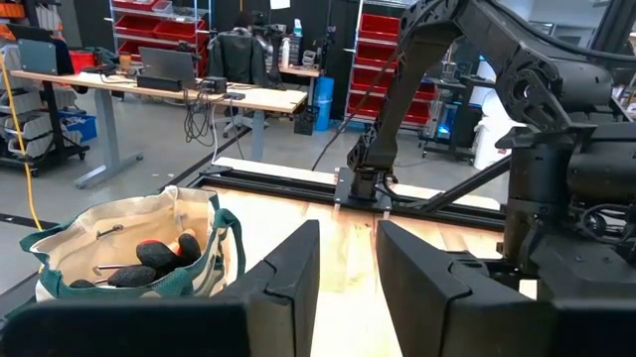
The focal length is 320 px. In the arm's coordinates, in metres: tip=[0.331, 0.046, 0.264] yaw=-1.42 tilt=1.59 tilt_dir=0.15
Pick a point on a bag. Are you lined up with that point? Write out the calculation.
Bag: pixel (153, 217)
Where the gripper would land if lowered straight down: below the picture
Gap right in the picture ≈ -0.198 m
Gap up in the picture ≈ 0.252 m
Picture right, in the arm's axes = (cos(yaw), sin(yaw)) = (cos(-1.42), sin(-1.42)) = (0.150, -0.989)
Picture up, in the arm's axes = (-sin(yaw), cos(yaw)) = (0.989, 0.150)
Move = gap right × picture right + gap up × picture up = -0.198 × (0.150, -0.989) + 0.252 × (0.989, 0.150) = (0.220, 0.234) m
Target = tip + move = (0.331, 0.046) + (0.220, 0.234) = (0.551, 0.280) m
Distance to move = √(0.220² + 0.234²) = 0.321 m
Lined up (within 0.02 m)? 0.321 ≥ 0.02, so no
